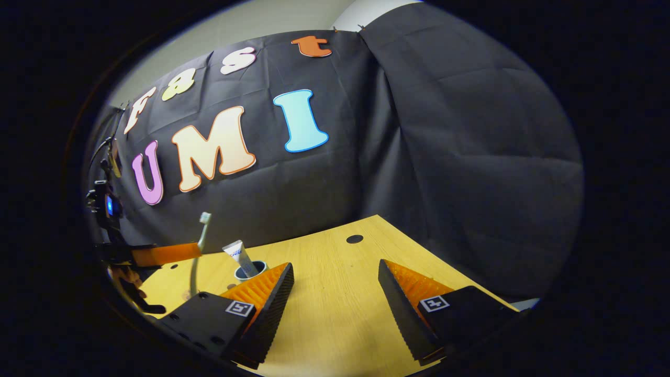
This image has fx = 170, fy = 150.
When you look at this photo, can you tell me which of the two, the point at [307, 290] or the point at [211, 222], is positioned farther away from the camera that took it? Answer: point at [211, 222]
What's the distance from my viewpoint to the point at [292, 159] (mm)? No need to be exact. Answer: 618
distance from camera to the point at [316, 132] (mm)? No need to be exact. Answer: 620
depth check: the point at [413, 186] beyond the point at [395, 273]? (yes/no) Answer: yes
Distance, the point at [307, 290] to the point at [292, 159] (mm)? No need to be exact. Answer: 506
